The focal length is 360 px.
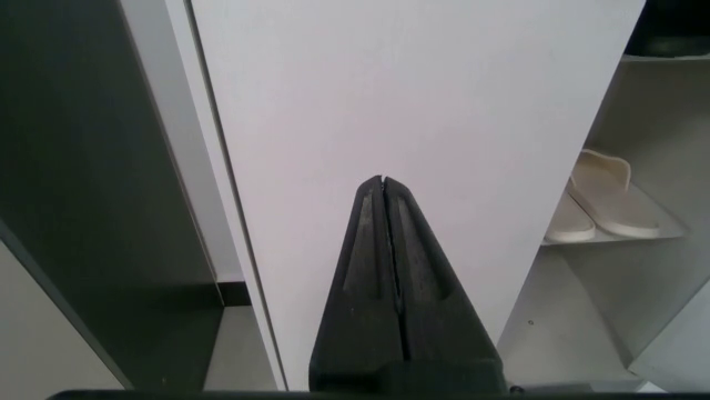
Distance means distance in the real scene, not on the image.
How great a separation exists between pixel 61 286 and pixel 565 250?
700mm

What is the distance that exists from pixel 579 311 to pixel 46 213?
2.185 feet

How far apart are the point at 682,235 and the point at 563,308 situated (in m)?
0.205

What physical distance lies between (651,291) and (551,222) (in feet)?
0.601

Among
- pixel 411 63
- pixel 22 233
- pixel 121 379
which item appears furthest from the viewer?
pixel 121 379

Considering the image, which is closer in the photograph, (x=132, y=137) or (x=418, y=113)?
(x=418, y=113)

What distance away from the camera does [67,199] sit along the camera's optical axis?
1.063ft

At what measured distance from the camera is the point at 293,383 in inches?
16.18

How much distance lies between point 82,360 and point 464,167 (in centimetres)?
42.5

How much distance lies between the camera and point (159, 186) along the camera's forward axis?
48.5 centimetres

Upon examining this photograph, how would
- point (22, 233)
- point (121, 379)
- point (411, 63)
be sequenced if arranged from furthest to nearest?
point (121, 379) → point (22, 233) → point (411, 63)

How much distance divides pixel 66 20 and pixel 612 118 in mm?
661

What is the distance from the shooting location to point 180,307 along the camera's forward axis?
53.3cm

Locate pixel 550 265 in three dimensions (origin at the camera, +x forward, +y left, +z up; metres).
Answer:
(0.617, -0.337, -0.104)

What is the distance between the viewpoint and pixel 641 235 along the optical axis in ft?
1.260

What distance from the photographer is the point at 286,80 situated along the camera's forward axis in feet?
0.682

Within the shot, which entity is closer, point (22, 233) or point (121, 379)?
point (22, 233)

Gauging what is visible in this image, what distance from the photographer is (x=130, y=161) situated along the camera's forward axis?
421 mm

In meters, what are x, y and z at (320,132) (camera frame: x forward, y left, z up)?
(0.227, 0.021, 0.045)

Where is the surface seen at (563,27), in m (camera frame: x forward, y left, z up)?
(0.197, -0.115, 0.097)

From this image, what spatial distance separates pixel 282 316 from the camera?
326 millimetres

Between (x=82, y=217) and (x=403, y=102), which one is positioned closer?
(x=403, y=102)

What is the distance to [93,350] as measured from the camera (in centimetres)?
36.3
